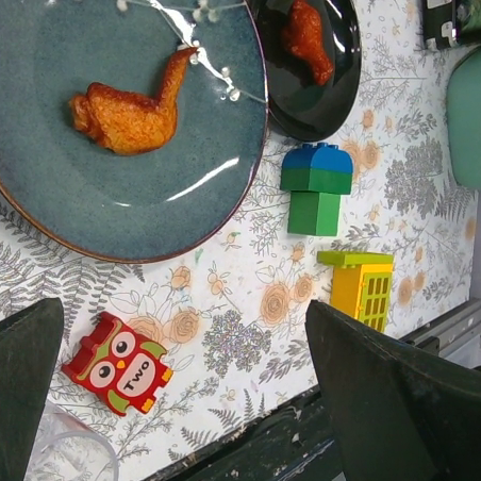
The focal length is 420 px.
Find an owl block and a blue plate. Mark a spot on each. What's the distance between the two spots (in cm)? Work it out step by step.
Owl block: pixel (117, 364), depth ≈ 27.5 cm
Blue plate: pixel (22, 55), depth ≈ 22.0 cm
Gap across the image ≈ 18.2 cm
Depth gap = 27.5 - 22.0 = 5.5 cm
Straight-line distance = √(gap across the image² + depth gap²) = √(18.2² + 5.5²) = 19.0 cm
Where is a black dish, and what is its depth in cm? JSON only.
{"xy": [309, 111], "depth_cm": 37.0}
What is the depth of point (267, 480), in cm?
42.8
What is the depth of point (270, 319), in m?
0.39
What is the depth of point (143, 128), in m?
0.25
